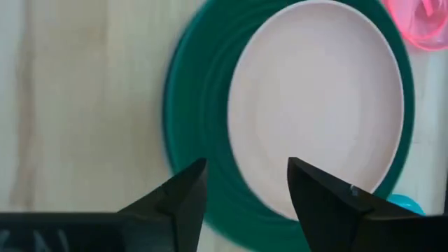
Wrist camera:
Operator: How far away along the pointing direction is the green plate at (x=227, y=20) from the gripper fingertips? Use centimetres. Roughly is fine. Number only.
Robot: 11
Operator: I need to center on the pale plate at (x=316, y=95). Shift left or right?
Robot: right
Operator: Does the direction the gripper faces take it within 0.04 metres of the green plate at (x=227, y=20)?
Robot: no
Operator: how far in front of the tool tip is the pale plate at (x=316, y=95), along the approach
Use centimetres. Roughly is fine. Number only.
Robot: 12
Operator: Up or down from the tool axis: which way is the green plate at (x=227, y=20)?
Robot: up
